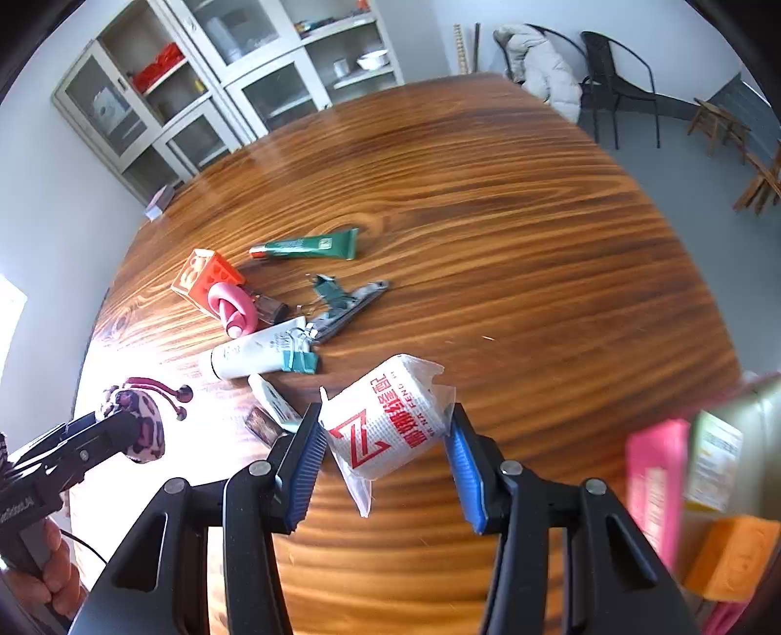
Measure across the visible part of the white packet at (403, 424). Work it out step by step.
Real size ≈ 4.8 cm
Edge pixels: (333, 456), (453, 403)
Size in pixels = sqrt((453 - 333)^2 + (456 - 403)^2) = 131 px
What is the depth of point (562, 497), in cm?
6.1
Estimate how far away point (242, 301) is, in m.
0.239
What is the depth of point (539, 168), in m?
0.255
